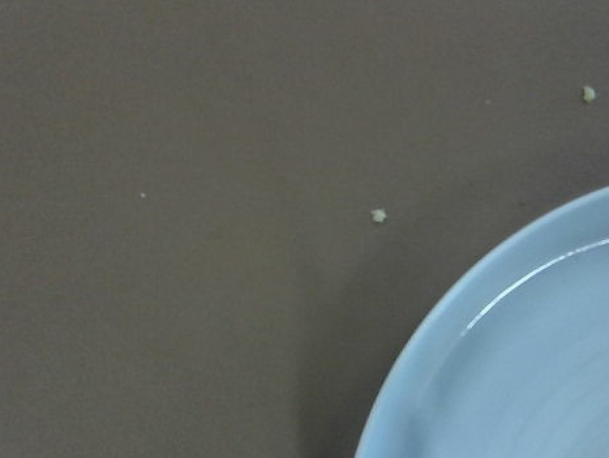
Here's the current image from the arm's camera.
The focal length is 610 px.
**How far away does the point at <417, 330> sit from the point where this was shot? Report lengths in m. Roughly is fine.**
About 0.16 meters from the camera.

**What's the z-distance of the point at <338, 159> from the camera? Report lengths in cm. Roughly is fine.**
Its depth is about 16 centimeters.

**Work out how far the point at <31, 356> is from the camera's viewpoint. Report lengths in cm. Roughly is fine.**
I'd estimate 16 centimeters.

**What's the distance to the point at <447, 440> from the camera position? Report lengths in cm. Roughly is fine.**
About 15 centimeters from the camera.

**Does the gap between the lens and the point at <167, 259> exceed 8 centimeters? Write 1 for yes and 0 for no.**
1

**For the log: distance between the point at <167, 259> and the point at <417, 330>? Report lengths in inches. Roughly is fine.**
That's roughly 3 inches.

